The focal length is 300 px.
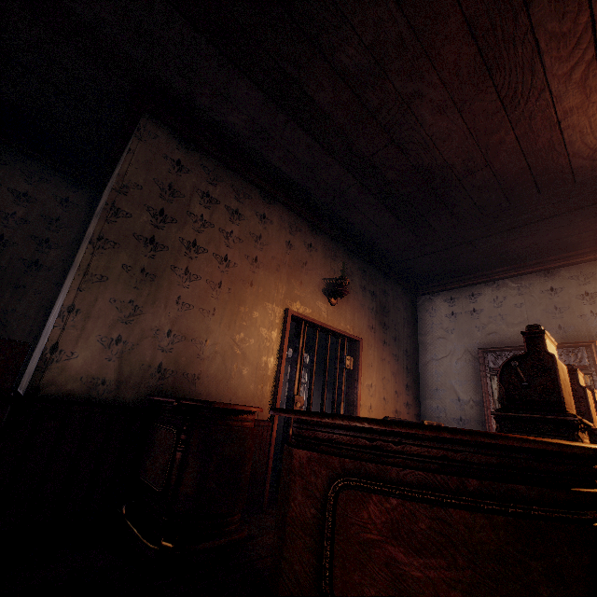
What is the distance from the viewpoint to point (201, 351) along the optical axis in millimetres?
3072

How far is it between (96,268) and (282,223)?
2.39 meters

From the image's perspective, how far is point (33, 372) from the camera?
219 cm

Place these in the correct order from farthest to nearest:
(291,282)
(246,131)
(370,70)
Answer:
(291,282)
(246,131)
(370,70)

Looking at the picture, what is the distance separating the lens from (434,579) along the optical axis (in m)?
0.98

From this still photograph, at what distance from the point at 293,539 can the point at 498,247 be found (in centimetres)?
542

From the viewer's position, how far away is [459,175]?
3721mm

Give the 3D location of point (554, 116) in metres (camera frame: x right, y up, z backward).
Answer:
(2.50, 1.78, -2.92)

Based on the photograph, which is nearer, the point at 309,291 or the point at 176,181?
the point at 176,181

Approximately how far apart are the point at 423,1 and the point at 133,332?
11.6 feet

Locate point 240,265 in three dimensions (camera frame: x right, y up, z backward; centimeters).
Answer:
(-70, 40, -361)

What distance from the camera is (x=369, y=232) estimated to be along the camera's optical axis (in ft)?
16.6

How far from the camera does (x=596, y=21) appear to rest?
88.2 inches

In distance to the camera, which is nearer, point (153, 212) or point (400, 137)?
point (153, 212)

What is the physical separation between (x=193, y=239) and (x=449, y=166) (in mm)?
3134

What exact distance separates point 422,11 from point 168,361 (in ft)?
11.8

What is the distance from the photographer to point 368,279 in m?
5.54

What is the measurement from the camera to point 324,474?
124 cm

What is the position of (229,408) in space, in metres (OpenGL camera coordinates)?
(-0.50, -0.79, -2.16)

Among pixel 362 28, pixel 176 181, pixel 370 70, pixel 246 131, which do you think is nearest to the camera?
pixel 362 28

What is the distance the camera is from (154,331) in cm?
279

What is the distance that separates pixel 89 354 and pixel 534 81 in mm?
4486

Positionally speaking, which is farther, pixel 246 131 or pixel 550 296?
pixel 550 296
